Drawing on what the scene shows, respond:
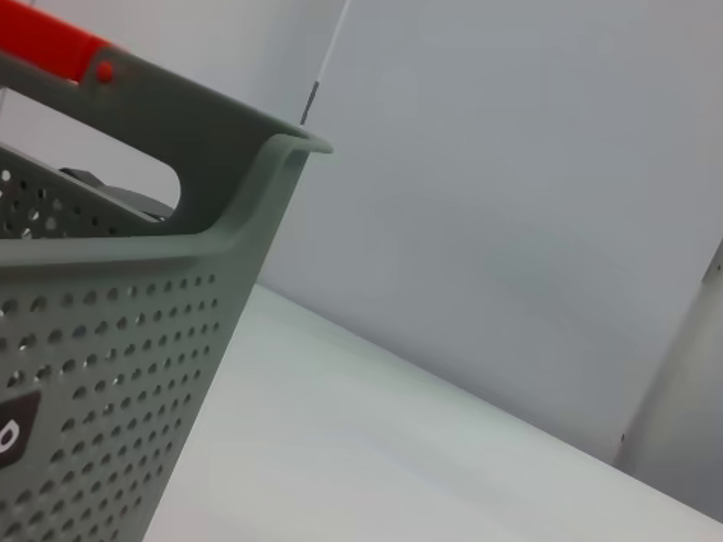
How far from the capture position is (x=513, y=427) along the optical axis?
2.640ft

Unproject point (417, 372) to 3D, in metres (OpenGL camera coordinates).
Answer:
(0.052, -0.093, -0.848)

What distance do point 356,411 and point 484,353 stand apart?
0.23 metres

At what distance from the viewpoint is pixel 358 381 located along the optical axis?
0.75m

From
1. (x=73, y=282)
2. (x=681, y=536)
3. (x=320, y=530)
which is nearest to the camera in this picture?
(x=73, y=282)

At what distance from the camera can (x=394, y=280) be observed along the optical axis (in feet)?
2.90

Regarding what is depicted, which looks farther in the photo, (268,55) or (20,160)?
(268,55)

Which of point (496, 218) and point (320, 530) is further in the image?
point (496, 218)

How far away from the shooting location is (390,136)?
0.87 meters

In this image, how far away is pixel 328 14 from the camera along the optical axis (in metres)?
0.87

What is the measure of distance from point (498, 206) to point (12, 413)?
667mm

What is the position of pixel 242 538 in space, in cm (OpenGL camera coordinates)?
(-5.7, -12.8, -44.3)

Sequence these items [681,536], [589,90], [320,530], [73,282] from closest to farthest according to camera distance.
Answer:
1. [73,282]
2. [320,530]
3. [681,536]
4. [589,90]

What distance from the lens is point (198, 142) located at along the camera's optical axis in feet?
1.28

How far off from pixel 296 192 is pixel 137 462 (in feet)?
1.98

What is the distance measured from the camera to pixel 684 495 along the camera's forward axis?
84.3 centimetres

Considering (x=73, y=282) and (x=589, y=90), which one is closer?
(x=73, y=282)

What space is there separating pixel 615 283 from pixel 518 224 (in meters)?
0.10

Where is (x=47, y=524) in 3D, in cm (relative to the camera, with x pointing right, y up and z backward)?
(-9.3, -7.5, -27.3)

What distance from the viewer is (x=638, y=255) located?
0.83 meters

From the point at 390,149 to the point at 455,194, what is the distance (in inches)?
2.94

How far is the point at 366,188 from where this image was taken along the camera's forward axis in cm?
88.4

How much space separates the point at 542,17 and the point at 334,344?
13.51 inches
